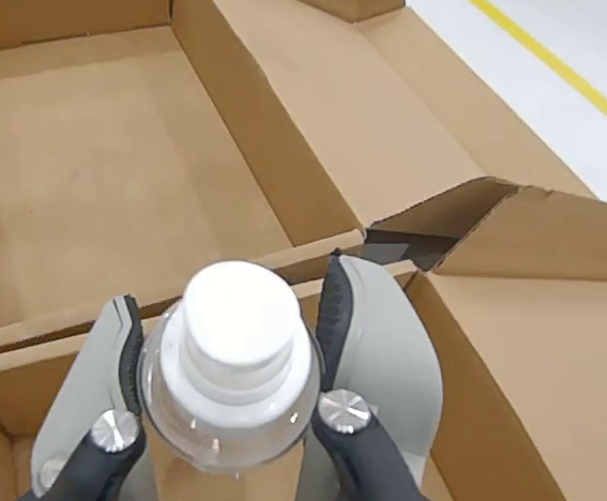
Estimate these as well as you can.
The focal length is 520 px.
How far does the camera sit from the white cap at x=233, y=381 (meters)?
That's 0.089m.

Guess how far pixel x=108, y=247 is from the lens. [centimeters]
Roughly 31.3cm.

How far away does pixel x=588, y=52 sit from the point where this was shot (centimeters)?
That's 198.8cm.

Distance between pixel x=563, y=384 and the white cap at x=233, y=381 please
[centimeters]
I'd say 21.8cm.

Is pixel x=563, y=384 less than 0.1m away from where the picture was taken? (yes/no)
No.

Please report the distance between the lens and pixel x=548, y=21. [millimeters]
2089mm, roughly.

